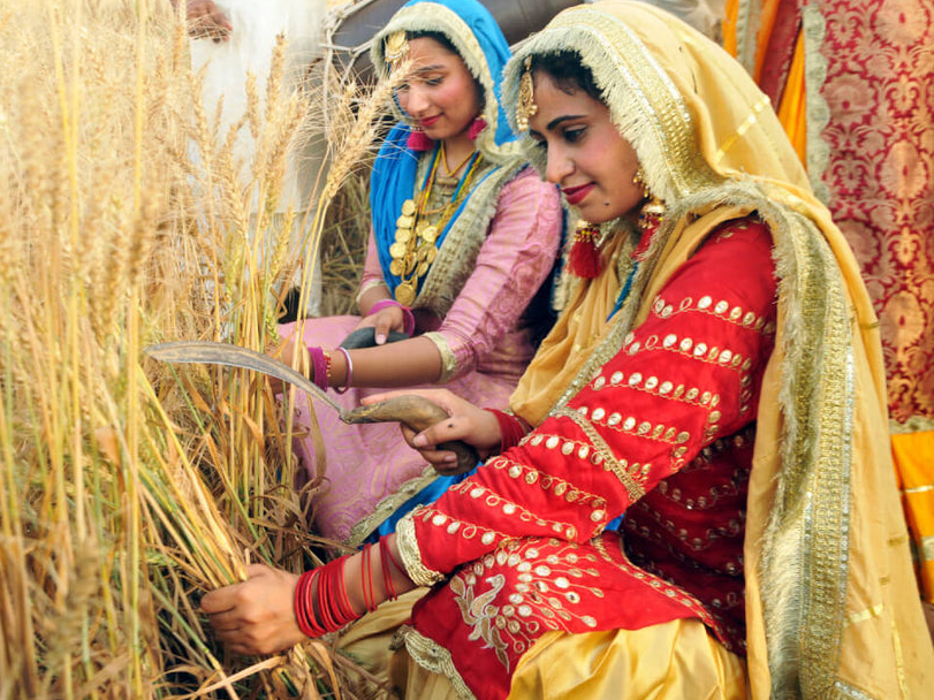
For the coin necklace versus the sickle at <361, 415>, closer to the camera is the sickle.
Based on the photo, the length of the sickle at <361, 415> is estimated at 1.1 feet.
The real-world length of the jhumka earring at <646, 215> comes to approximately 0.3 feet.
